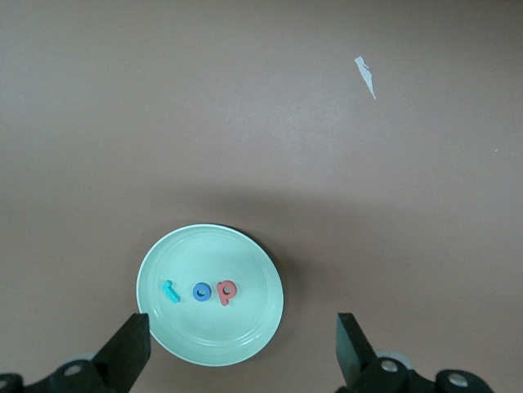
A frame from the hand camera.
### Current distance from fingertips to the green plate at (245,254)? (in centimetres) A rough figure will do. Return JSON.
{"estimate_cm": 26}

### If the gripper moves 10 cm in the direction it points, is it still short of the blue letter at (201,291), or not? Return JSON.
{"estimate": true}

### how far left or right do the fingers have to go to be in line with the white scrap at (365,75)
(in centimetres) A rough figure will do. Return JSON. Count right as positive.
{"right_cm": 13}

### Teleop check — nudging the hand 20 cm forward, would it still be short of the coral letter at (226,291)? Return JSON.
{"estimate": true}

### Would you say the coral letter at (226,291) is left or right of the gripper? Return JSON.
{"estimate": "left"}

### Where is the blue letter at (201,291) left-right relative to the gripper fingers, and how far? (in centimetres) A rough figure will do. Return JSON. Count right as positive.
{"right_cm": -8}

